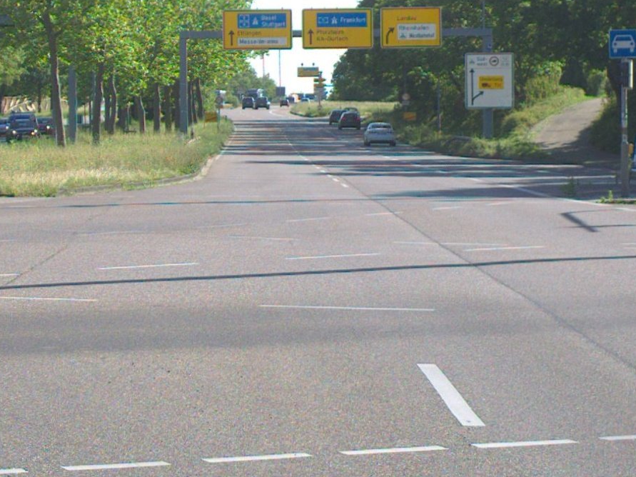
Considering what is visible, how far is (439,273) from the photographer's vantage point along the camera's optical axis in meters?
25.1

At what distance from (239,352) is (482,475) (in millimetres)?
5554

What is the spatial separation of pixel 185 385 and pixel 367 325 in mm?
4402

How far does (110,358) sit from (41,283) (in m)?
7.35

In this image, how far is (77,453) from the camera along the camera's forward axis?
1159 centimetres

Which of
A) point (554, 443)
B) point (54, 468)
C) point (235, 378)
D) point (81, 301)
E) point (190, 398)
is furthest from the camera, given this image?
point (81, 301)

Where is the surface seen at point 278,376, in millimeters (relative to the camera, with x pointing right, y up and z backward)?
(-240, -840, -15037)

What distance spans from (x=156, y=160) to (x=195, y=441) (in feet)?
161

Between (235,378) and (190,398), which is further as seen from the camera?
(235,378)

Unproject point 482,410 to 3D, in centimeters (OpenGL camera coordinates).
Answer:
(89, -92, -1333)

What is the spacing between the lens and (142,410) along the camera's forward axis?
13233 mm

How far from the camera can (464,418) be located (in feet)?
42.7

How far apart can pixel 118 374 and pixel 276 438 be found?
9.71 feet

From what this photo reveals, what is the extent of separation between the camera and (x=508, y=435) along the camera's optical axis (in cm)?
1244

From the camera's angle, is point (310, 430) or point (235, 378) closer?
point (310, 430)

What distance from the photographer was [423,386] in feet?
47.7

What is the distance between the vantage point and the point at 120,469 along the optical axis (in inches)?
444

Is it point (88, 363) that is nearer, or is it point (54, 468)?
point (54, 468)

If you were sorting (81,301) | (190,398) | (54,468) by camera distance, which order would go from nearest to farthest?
(54,468), (190,398), (81,301)

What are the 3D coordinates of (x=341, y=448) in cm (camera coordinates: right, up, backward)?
(11, -101, -1192)

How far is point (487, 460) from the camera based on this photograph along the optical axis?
1146 cm

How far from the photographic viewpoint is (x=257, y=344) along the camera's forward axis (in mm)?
17128

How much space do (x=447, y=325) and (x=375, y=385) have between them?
4.11 m
